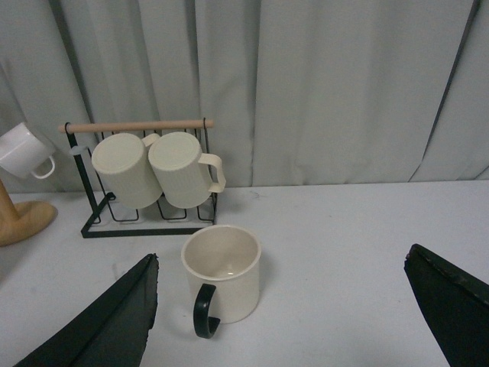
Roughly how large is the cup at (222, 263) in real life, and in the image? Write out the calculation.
True span ≈ 12.1 cm
Opposite edges: (215, 225), (234, 322)
Span in the image = √((234 - 215)² + (322 - 225)²) = 99 px
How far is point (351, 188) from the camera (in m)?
0.628
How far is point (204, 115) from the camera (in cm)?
51.8
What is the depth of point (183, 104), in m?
0.511
